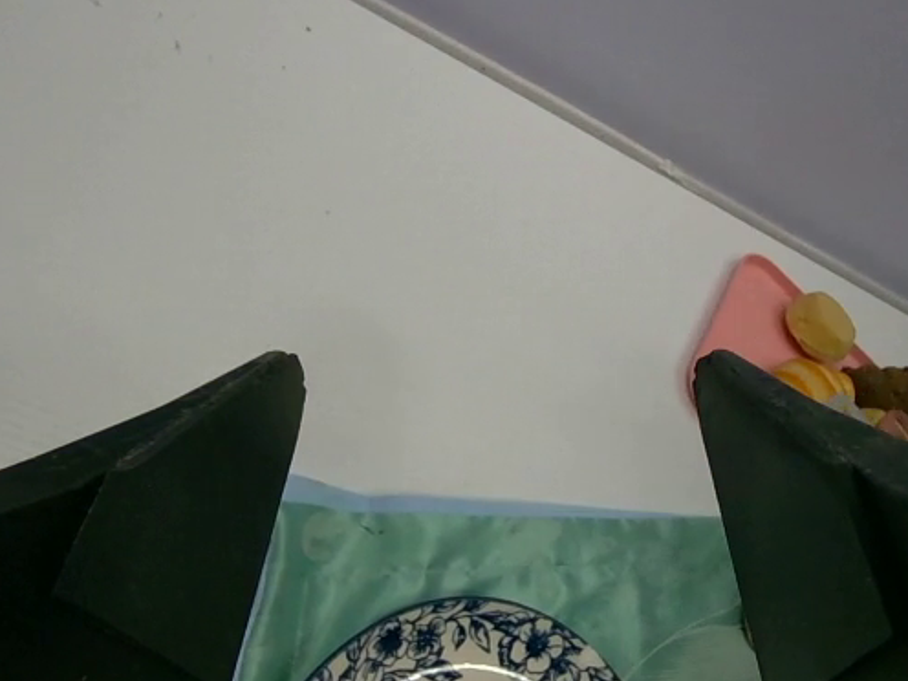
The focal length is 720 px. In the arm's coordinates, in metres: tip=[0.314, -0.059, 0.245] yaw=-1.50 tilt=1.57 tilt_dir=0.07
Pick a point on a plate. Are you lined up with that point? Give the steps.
Plate: at (471, 654)
Spot straight below the gripper: (232, 614)
Gap right in the image ≈ 0.110 m
Gap up in the image ≈ -0.004 m
Image right, in the arm's axes = (cos(yaw), sin(yaw)) = (cos(-1.50), sin(-1.50)) = (0.071, -0.997)
Image up, in the arm's axes = (-sin(yaw), cos(yaw)) = (0.997, 0.071)
Move = gap right × image right + gap up × image up = 0.110 × (0.071, -0.997) + (-0.004) × (0.997, 0.071) = (0.004, -0.110) m
Goal = tip + move = (0.314, -0.059) + (0.004, -0.110) = (0.318, -0.169) m
Distance to move = √(0.004² + (-0.110)²) = 0.110 m
Lined up (within 0.02 m)? 0.110 ≥ 0.02, so no
